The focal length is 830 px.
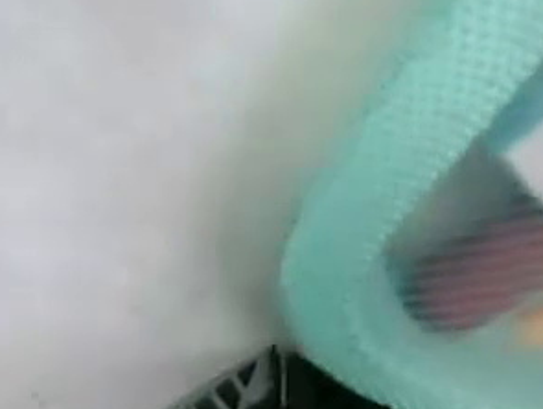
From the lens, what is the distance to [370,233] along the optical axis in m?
0.097

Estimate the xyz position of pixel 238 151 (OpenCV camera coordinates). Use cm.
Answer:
(-0.4, -0.7, 10.5)

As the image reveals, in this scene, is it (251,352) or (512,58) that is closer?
(512,58)

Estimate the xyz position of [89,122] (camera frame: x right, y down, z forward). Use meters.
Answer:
(-0.022, -0.010, 0.103)

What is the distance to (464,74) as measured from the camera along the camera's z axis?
0.086m

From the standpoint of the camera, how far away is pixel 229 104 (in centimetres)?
10.2

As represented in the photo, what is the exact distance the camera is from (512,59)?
0.281ft

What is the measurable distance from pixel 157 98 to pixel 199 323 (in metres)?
0.034

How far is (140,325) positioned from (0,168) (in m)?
0.029

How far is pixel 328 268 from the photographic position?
10.0 centimetres

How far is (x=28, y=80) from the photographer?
100mm

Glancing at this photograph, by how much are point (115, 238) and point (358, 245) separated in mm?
33

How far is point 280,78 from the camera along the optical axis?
10.1 centimetres

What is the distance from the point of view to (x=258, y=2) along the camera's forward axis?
0.317 ft

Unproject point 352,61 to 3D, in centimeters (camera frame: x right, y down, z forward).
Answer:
(1.0, -1.7, 10.0)

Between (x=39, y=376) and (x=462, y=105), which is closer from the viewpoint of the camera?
(x=462, y=105)

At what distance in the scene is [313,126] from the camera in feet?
0.341

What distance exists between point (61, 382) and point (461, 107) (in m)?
0.070

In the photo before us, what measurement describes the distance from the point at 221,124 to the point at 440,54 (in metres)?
0.030

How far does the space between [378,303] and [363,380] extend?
0.42 inches
